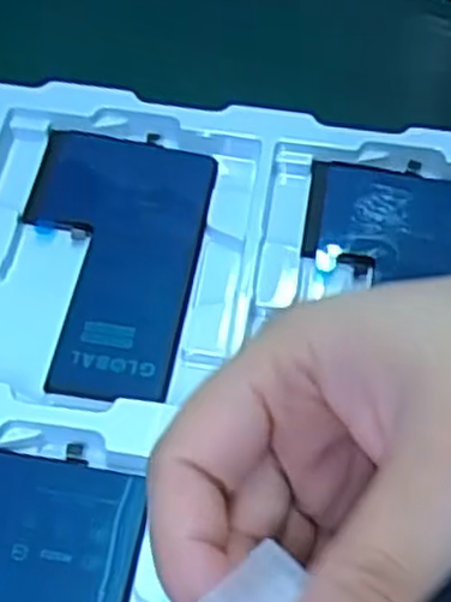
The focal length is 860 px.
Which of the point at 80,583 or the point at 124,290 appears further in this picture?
the point at 124,290

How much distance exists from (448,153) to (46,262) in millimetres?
156

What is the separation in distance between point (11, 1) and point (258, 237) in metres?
0.324

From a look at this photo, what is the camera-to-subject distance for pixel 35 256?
1.034ft

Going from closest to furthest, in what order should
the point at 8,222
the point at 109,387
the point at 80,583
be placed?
the point at 80,583 < the point at 109,387 < the point at 8,222

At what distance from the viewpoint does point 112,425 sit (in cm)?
26.9

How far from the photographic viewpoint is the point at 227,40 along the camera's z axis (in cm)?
56.5

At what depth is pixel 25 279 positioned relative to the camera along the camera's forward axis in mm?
309

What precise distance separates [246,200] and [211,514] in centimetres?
16.7

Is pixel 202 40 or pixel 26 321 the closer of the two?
pixel 26 321

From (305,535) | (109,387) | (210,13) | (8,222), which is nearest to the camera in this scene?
(305,535)

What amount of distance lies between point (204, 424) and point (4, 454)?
11.1cm

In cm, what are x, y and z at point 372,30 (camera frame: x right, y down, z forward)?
(9.1, -16.6, 54.2)

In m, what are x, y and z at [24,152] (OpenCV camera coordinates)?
(-0.077, -0.057, 0.343)

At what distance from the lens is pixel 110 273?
1.018 feet

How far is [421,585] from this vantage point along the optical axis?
0.525 ft

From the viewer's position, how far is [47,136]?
345 millimetres

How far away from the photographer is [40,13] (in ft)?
1.845

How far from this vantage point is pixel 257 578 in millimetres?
174

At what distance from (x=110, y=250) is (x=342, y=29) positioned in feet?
0.955

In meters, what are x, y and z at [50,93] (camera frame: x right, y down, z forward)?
(-0.067, -0.080, 0.346)

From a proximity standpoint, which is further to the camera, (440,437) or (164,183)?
(164,183)

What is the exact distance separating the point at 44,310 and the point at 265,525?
5.43 inches
